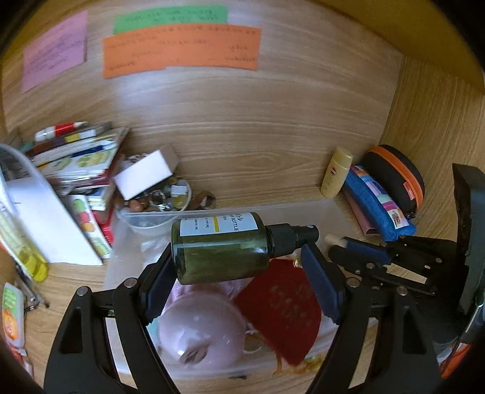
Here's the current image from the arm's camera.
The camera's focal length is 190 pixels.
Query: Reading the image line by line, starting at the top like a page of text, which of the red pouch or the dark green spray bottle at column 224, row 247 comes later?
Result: The red pouch.
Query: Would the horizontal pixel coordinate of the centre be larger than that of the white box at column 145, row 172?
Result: Yes.
